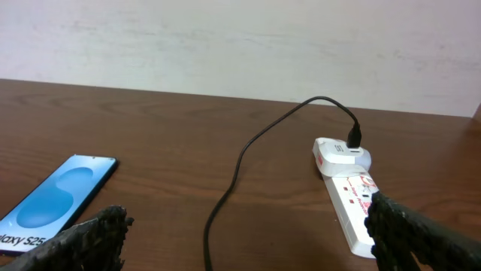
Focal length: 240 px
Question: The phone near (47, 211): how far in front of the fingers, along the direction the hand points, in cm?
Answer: About 14.2 centimetres.

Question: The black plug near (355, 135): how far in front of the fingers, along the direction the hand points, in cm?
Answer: About 25.5 centimetres.

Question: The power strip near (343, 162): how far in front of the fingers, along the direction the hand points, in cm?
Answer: About 22.3 centimetres.

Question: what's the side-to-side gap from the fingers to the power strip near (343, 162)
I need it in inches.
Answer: Maybe 5.7 inches right.

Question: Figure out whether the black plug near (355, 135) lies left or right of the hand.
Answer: Hmm, right.

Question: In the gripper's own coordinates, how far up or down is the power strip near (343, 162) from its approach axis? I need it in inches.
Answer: It's 4.2 inches down in the gripper's frame.

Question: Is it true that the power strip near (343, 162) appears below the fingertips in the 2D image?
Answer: No.

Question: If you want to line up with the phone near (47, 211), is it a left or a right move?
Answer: Left.

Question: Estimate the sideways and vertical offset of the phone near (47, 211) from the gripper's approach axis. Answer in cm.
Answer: Move 22.0 centimetres left and 12.5 centimetres down.

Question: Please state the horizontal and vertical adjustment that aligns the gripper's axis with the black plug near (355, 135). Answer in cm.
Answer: It's 17.1 centimetres right and 8.0 centimetres down.

